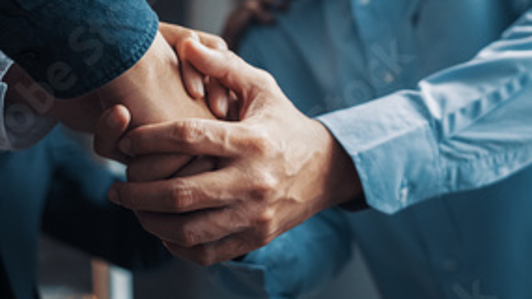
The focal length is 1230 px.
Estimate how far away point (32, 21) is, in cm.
69.7
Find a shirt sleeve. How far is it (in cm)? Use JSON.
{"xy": [292, 260], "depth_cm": 97.5}
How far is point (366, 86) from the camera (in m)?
1.013
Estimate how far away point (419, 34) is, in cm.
99.0
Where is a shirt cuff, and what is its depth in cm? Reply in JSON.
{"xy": [389, 150], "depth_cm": 79.2}
